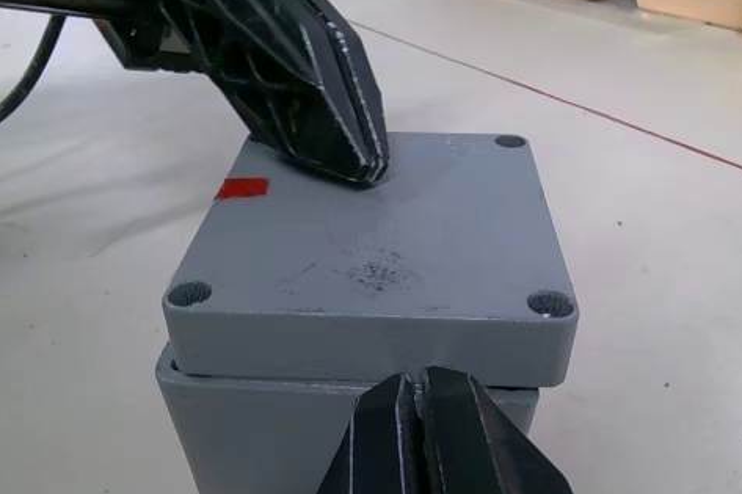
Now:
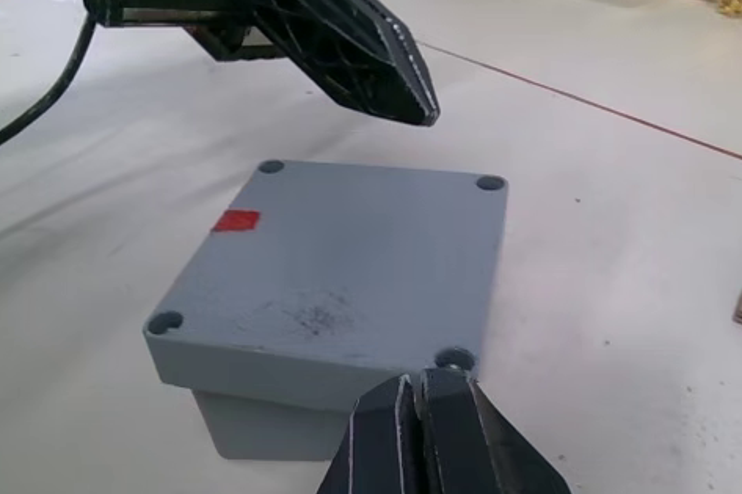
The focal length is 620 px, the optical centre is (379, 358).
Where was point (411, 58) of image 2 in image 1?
moved
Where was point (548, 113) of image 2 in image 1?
[577, 131]
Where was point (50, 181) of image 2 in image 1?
[17, 180]
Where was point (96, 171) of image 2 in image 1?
[70, 172]
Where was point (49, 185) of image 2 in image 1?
[15, 185]
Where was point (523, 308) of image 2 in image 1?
hidden
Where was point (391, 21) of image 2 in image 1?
moved
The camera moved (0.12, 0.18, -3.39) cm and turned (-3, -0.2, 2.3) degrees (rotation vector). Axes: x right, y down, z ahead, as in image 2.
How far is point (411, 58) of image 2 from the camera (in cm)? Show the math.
Match in image 1: it moved, so can't triangulate
Depth: about 16.8 cm
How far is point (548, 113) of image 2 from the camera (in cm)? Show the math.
Match in image 1: (577, 131)
Lens distortion: small
Without the rotation = (577, 131) rotated by (3, 0.2, -2.3) degrees = (573, 85)
Disparity in y = 85 - 113 = -28 px
Pixels from centre = 85 - 358 = -273 px
Depth = (focal length * move down - pixels from centre * move ahead) / disparity = (620 * 0.18 - (-273) * (-3.39)) / (-28) = (111.6 - 925.47) / (-28) = -813.87 / (-28) = 29.1 cm
